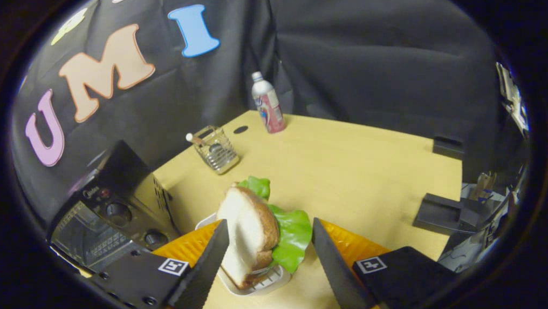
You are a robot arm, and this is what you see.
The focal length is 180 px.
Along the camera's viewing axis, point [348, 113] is 0.788 meters out.
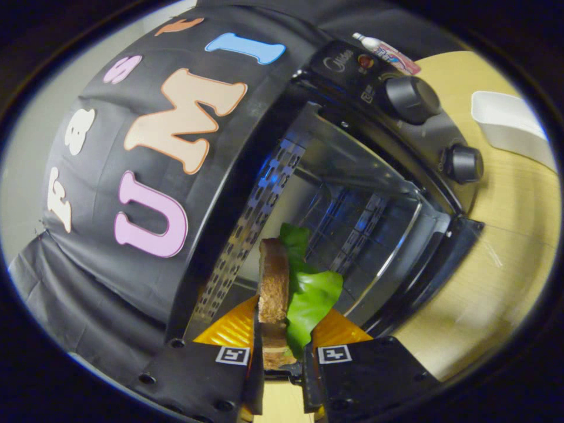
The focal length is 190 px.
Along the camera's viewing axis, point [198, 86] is 0.444 meters out.
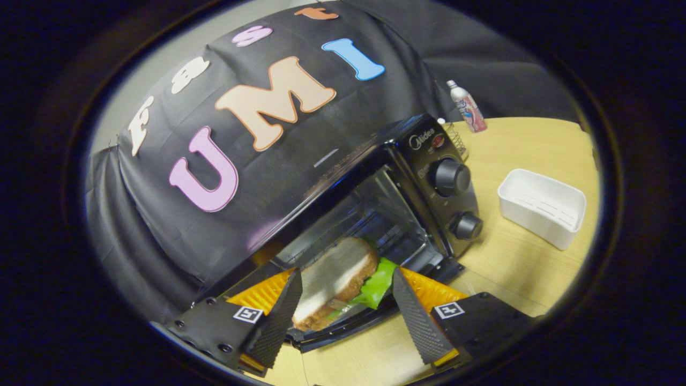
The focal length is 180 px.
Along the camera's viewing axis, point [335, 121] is 0.563 meters out.
